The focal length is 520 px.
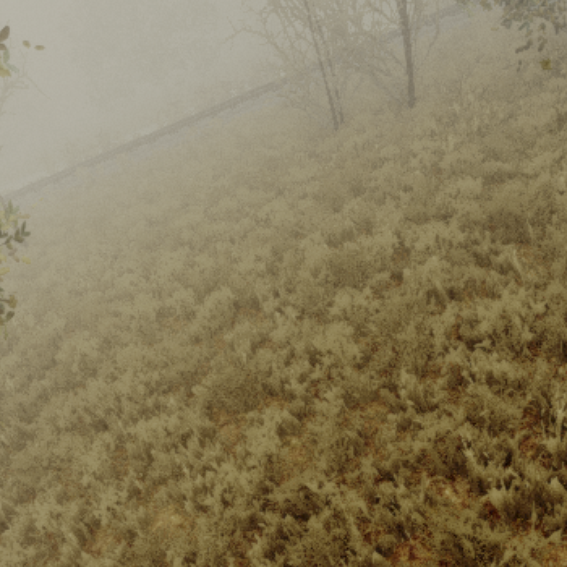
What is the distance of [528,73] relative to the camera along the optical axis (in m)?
12.8

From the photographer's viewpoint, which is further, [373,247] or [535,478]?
[373,247]

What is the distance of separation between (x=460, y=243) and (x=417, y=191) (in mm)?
1672

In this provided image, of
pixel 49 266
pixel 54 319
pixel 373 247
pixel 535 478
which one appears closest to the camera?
pixel 535 478

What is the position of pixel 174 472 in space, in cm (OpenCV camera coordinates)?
(-119, 203, 535)

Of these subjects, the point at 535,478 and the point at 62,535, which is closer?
the point at 535,478

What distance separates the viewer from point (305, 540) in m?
3.90

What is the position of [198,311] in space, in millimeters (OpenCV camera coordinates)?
(-1403, 463, 8196)

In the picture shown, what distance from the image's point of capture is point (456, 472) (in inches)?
183

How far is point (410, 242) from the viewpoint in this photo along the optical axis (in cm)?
797

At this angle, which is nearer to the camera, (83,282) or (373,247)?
(373,247)

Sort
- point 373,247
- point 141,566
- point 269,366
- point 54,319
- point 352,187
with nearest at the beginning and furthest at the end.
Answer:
point 141,566, point 269,366, point 373,247, point 54,319, point 352,187

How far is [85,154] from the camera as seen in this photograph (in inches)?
1084

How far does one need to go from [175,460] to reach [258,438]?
911 mm

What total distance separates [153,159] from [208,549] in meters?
19.3

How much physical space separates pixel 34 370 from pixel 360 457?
5909mm

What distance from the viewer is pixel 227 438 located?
18.4ft

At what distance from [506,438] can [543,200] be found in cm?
415

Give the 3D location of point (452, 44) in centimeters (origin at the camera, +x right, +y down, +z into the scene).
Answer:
(561, -821, 1964)

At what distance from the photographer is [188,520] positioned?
16.0ft

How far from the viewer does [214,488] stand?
4.58m

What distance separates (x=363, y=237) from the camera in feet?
27.9

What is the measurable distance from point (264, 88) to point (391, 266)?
19839 millimetres
